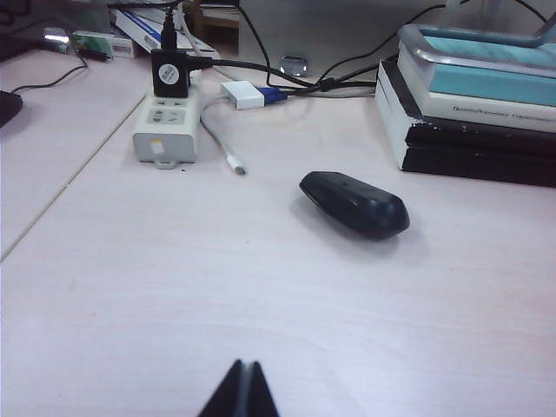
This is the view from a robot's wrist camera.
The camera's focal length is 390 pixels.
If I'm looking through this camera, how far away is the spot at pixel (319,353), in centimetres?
24.0cm.

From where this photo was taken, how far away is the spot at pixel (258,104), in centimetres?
52.1cm.

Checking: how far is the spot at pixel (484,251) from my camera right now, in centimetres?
32.9cm.

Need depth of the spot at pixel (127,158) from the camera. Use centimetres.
39.5cm.

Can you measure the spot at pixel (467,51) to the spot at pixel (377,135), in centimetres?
13.0cm.

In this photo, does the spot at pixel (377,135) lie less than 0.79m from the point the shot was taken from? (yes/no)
Yes.

